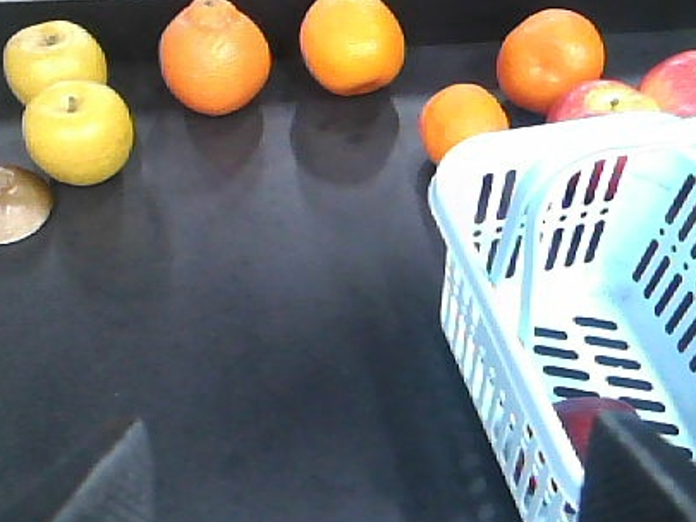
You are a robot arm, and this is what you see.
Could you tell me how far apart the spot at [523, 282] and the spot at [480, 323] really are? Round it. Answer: 6 centimetres
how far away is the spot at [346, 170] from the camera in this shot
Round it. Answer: 71 centimetres
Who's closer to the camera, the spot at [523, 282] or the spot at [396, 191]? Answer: the spot at [523, 282]
